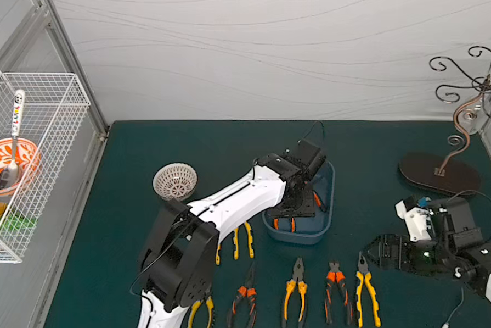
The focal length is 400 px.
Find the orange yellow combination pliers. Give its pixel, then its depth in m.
(298, 279), 0.908 m
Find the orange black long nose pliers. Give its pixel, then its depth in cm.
(243, 292), 88.8 cm
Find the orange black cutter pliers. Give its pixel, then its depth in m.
(335, 276), 0.914 m
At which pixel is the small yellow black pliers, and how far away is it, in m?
(363, 276), 0.914 m
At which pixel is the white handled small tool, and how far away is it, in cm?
(445, 327), 84.1 cm
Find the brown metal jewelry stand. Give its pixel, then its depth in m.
(422, 170), 1.110 m
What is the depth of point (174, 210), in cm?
55.8
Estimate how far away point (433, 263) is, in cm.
69.9
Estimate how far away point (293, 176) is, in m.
0.694
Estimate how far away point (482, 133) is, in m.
1.287
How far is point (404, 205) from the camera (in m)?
0.797
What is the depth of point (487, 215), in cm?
65.4
